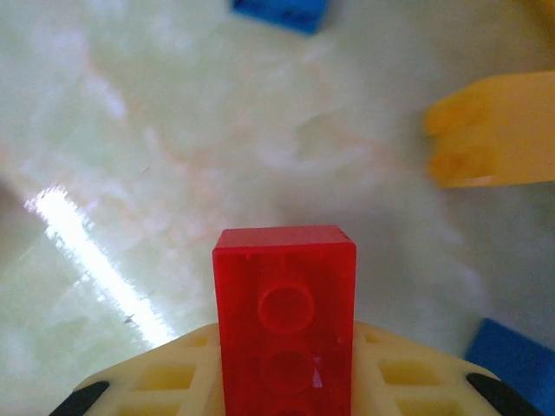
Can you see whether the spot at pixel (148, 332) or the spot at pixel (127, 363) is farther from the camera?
spot at pixel (148, 332)
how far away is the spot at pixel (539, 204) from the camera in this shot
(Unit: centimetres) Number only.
13.1
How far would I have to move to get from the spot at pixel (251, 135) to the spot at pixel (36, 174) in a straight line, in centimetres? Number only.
7.6
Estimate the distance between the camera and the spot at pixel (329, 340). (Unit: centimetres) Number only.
7.5
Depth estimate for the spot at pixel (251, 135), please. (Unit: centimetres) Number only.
12.2
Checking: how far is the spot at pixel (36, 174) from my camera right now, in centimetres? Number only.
11.7
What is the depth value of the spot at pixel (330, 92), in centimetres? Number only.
12.3
